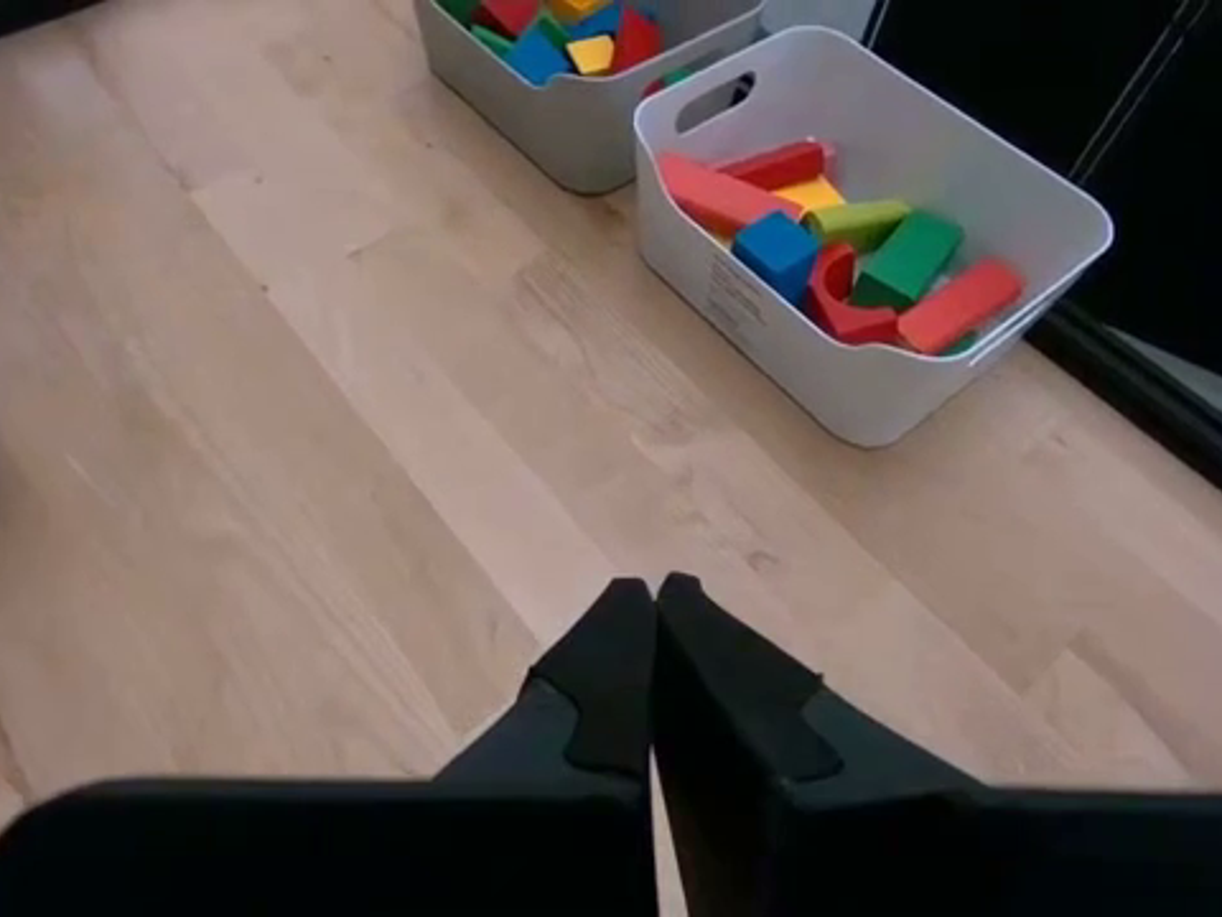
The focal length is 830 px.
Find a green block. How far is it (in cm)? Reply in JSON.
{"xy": [905, 268], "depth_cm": 41.1}
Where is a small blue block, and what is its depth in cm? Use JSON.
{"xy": [772, 245], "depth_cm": 37.5}
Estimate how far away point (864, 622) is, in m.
0.353
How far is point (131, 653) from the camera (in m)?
0.339
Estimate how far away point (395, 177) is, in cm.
48.8
